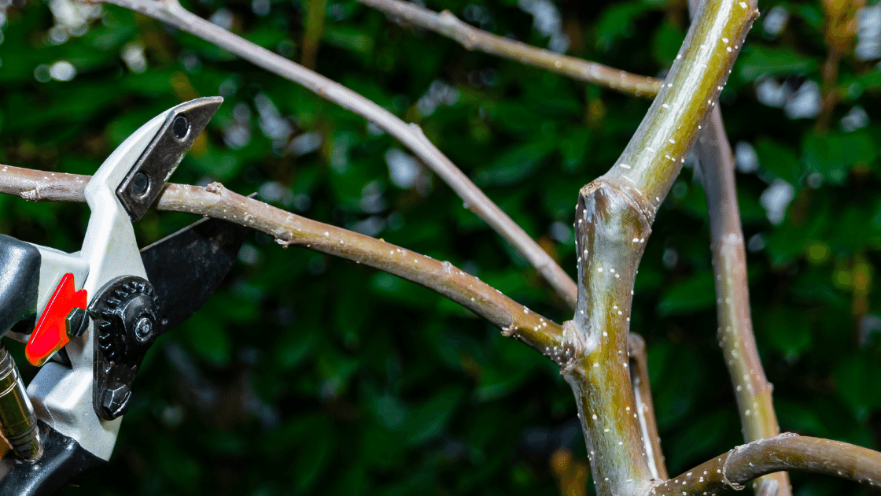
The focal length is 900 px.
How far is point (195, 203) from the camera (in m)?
0.34
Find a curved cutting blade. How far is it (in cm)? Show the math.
Pixel: (190, 267)
Edge pixels: (159, 333), (226, 221)
Span in pixels = √((226 - 159)² + (333 - 221)²) = 131 px
Real span ≈ 5.5 cm
Distance = focal length × real span / span in pixels = 900 × 5.5 / 131 = 37.8 cm
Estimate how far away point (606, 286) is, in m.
0.35
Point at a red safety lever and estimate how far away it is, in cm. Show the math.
Pixel: (53, 322)
Edge pixels: (34, 364), (72, 275)
Span in pixels = √((72 - 34)² + (364 - 275)²) = 97 px
Real span ≈ 3.3 cm
Distance = focal length × real span / span in pixels = 900 × 3.3 / 97 = 30.6 cm
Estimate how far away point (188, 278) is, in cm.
38.3
